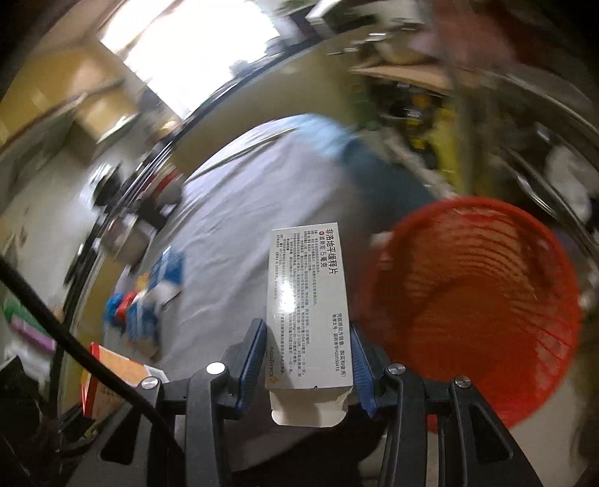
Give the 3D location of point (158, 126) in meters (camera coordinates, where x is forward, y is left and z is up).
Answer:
(1.554, 1.349, 1.291)

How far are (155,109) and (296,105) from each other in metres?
1.388

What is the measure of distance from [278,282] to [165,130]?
2102 millimetres

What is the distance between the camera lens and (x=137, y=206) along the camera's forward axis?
559mm

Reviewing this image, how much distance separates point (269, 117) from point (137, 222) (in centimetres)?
115.8

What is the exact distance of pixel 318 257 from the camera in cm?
13.5

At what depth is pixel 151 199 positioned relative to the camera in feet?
1.842

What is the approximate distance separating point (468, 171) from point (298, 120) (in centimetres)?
40.0

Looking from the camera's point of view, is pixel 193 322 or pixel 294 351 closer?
pixel 294 351

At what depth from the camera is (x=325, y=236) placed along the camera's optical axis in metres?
0.142

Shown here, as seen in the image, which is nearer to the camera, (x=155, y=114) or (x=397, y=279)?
(x=397, y=279)

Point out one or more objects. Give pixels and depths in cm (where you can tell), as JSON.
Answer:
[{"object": "long white medicine box", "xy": [307, 303], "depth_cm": 12.0}, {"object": "red mesh basket", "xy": [472, 311]}]

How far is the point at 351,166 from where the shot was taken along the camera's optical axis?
0.252m

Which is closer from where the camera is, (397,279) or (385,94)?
(397,279)

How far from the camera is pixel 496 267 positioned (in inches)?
8.71

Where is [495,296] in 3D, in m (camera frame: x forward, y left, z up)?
(0.226, -0.259, -0.043)

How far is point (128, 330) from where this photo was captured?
0.264 m

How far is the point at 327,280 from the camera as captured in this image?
0.125 metres
